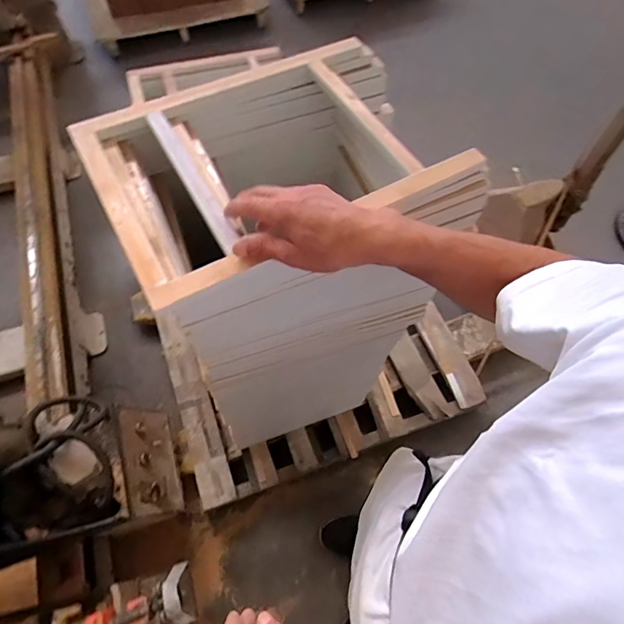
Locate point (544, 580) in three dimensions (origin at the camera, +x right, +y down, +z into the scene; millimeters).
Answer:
(117, 135, 213)

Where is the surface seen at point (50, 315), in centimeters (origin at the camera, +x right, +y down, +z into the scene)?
(-86.9, 1.1, 140.6)

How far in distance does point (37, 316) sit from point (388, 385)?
3.864ft

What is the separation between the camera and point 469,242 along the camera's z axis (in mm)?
400

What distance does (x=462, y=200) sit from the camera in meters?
0.508

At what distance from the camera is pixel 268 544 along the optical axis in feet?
4.431

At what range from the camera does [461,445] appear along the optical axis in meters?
1.426

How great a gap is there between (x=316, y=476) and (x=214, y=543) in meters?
0.375

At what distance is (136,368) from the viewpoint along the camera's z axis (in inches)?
64.44

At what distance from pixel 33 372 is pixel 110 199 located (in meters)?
1.079

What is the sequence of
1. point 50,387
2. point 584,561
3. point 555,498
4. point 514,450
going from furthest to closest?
point 50,387
point 514,450
point 555,498
point 584,561

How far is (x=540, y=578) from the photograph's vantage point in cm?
21.6

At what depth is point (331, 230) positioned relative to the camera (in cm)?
37.0

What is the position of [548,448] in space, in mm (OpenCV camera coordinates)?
(138, 80, 247)

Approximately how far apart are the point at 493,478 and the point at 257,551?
4.175 feet

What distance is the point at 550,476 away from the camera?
23.6cm

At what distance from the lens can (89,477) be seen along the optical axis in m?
1.007

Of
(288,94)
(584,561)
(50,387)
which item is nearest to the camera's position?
(584,561)

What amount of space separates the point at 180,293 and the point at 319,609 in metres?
1.226

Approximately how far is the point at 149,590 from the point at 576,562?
1.097 metres

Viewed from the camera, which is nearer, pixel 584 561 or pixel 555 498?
pixel 584 561

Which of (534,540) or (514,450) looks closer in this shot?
(534,540)

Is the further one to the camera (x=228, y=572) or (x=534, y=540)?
(x=228, y=572)
